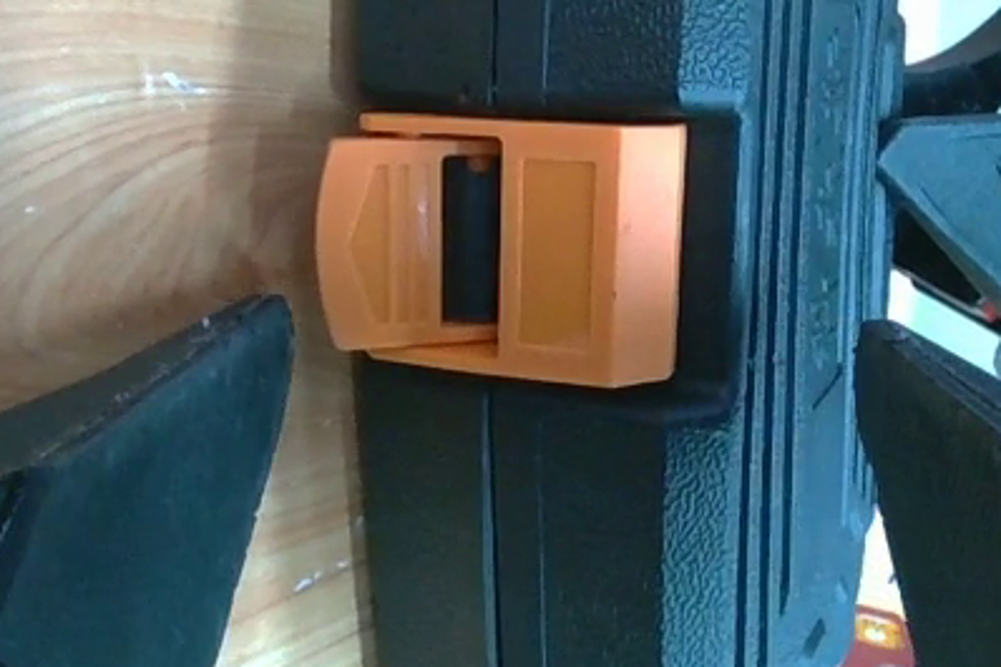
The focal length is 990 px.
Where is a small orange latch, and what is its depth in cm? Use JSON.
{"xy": [589, 265], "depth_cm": 13.5}
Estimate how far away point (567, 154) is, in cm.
13.3
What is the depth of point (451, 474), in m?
0.15
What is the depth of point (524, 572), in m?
0.15
